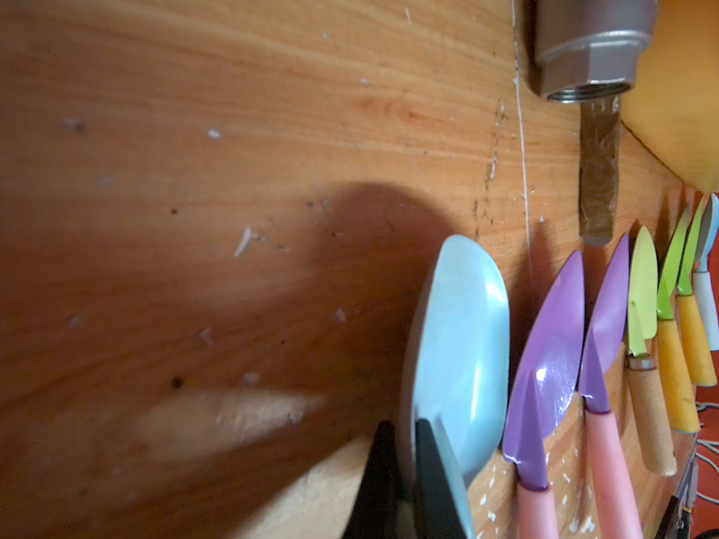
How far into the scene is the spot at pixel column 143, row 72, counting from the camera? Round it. 0.07m.
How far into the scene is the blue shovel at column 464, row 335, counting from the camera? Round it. 0.12m.
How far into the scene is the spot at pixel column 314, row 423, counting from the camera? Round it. 0.10m.
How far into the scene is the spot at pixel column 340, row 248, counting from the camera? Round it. 0.09m.
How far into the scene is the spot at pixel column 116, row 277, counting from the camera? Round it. 0.07m.
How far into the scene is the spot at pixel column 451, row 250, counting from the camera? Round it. 0.11m.
